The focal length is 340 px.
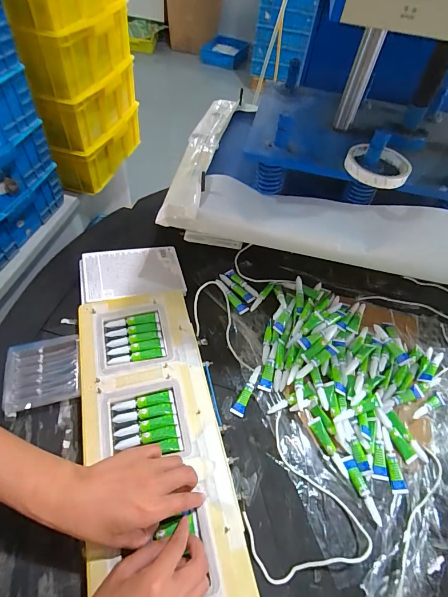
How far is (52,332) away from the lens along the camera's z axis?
1.813 feet

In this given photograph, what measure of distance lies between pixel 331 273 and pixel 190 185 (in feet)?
1.107

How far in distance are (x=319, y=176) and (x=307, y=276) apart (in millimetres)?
217

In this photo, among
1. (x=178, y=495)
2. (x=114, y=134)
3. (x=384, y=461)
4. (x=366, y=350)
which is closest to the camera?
(x=178, y=495)

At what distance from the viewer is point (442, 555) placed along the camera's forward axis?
0.411 m

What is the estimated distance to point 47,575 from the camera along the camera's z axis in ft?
1.228

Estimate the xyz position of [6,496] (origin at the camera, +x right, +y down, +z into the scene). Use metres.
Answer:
(-0.197, 0.179, 0.305)

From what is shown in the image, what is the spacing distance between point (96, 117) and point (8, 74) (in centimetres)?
25.4

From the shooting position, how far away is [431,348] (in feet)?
1.920

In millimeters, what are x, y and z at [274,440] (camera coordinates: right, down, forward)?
(71, 201, 477)

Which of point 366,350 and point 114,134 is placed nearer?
point 366,350

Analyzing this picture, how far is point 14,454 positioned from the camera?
0.320m

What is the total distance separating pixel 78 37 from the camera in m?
0.783

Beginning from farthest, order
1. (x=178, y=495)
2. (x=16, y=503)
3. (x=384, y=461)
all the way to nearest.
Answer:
(x=384, y=461)
(x=178, y=495)
(x=16, y=503)

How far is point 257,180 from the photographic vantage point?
542 millimetres

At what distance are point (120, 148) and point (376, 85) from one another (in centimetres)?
79.7

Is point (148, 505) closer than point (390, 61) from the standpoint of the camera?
Yes

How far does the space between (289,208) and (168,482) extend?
40.8cm

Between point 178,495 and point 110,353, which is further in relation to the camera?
point 110,353

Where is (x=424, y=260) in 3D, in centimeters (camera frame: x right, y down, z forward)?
(29.2, -5.5, 49.0)

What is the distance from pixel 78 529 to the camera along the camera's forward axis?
0.316 metres

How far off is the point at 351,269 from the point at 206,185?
0.356 m

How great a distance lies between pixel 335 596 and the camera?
384 mm
